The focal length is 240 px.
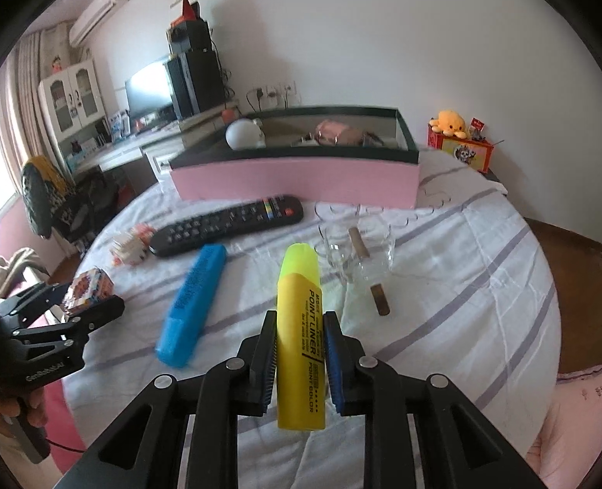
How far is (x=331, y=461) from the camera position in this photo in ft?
0.236

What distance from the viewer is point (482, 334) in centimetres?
10.4

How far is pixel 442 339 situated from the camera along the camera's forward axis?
109 mm

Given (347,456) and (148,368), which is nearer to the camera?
(347,456)

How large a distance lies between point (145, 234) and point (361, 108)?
1.218ft

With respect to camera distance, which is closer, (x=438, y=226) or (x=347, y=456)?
(x=347, y=456)

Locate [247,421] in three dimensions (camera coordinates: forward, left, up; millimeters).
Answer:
(91, 26, -86)

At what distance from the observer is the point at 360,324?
12.7 cm

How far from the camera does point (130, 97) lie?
1135 millimetres

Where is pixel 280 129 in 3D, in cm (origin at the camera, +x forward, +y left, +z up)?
(41.3, 3.8, 21.7)

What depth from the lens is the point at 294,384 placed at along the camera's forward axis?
0.261 ft

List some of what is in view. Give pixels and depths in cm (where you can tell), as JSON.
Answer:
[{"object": "white glass-door cabinet", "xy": [72, 98]}, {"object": "black computer tower", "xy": [199, 83], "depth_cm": 93.9}, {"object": "curtain", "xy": [17, 91]}, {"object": "chair", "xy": [52, 198]}]

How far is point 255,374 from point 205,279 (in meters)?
0.105

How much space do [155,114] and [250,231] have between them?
5.914 feet

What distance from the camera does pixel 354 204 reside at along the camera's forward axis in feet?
0.724

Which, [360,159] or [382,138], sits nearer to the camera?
[360,159]

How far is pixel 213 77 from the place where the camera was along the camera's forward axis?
102.0 centimetres
